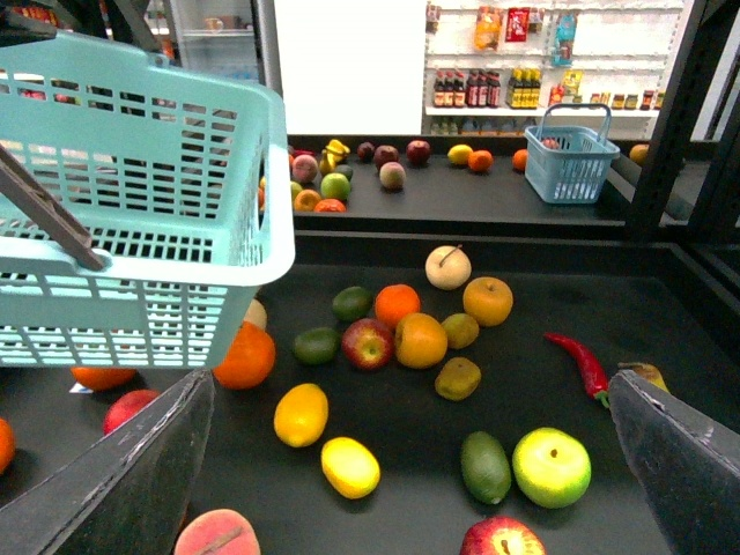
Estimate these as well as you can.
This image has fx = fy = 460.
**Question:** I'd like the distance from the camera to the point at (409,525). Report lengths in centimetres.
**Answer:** 50.9 centimetres.

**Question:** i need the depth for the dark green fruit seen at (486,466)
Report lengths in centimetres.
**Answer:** 52.4 centimetres.

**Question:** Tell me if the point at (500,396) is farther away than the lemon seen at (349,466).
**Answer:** Yes.

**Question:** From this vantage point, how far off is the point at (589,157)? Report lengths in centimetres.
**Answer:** 128.8 centimetres.

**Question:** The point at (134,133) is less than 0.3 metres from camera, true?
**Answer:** No.

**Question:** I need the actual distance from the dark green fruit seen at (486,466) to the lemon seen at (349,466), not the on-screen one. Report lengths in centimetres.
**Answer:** 15.6 centimetres.

